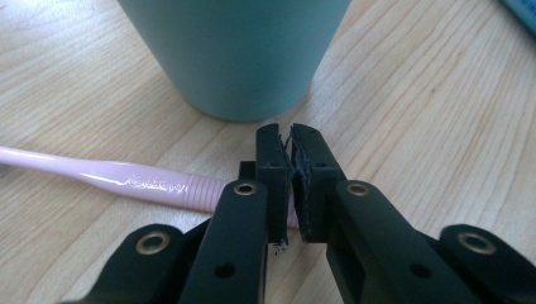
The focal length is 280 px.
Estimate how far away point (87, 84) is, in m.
0.127
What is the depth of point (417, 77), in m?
0.136
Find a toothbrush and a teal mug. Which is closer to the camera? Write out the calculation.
Toothbrush: pixel (140, 181), depth ≈ 10.5 cm
Teal mug: pixel (237, 48), depth ≈ 7.5 cm
Comparison: 7.5 < 10.5
Closer: teal mug
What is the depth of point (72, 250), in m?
0.101
